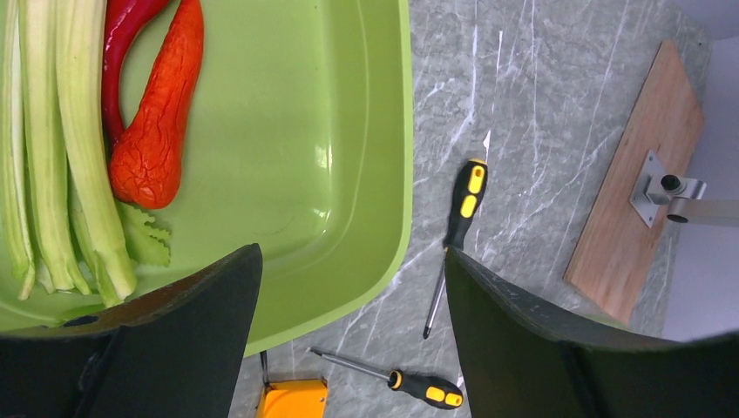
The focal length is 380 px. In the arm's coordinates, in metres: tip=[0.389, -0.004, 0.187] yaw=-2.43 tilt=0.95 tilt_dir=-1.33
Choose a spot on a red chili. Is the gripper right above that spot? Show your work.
Red chili: pixel (132, 17)
Going straight down, the gripper lands at: (245, 219)
Offset right in the picture: about -0.072 m
Offset up in the picture: about 0.125 m
Picture right, in the arm's axes = (cos(yaw), sin(yaw)) = (cos(-2.43), sin(-2.43)) = (-0.757, -0.653)
Picture up, in the arm's axes = (-sin(yaw), cos(yaw)) = (0.653, -0.757)
Move = offset right * picture right + offset up * picture up = -0.072 * (-0.757, -0.653) + 0.125 * (0.653, -0.757) = (0.136, -0.048) m
Target = tip + move = (0.389, -0.004) + (0.136, -0.048) = (0.525, -0.052) m
Distance to move = sqrt(0.136^2 + (-0.048)^2) = 0.144 m
Lined up (within 0.02 m)? 0.144 >= 0.02, so no
